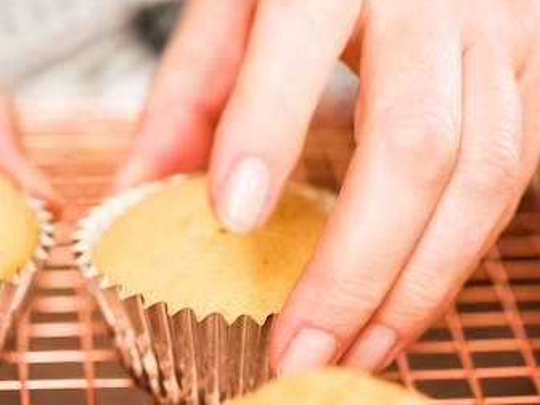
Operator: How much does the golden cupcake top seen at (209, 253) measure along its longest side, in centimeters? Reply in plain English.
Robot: Judging from the image, the golden cupcake top seen at (209, 253) is about 6.0 centimeters long.
